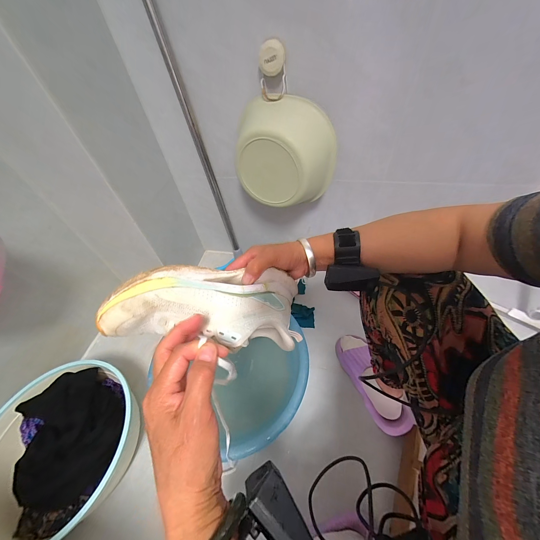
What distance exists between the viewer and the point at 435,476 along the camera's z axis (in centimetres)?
28.3

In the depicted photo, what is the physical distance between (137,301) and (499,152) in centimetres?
83.4

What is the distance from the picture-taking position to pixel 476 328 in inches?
13.15

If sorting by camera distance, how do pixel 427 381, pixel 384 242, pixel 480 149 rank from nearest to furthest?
pixel 384 242 → pixel 427 381 → pixel 480 149

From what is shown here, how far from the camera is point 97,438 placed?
20.00 inches

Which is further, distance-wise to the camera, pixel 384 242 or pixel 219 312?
pixel 384 242

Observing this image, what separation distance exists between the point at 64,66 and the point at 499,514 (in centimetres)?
77.3

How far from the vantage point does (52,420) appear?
54.0 centimetres

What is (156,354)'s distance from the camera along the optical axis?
22.2cm

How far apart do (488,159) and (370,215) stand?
0.301m

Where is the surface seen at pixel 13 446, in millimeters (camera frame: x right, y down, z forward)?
(-610, 422, 554)

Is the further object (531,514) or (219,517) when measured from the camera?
(219,517)

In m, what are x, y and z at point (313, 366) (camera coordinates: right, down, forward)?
(0.132, 0.293, 0.708)

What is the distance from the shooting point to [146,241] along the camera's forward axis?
70.8cm

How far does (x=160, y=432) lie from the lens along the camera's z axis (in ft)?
0.570

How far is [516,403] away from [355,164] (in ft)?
1.993

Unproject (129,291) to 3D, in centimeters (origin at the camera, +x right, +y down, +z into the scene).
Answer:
(-16.0, 2.4, 26.4)

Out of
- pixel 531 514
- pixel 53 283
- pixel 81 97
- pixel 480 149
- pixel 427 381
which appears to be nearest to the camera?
pixel 531 514

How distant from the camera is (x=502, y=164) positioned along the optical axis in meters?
0.577

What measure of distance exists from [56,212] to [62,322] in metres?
0.335

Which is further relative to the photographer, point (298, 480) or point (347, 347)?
point (347, 347)

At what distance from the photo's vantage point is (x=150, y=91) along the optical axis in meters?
0.612

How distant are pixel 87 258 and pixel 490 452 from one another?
38.54 inches
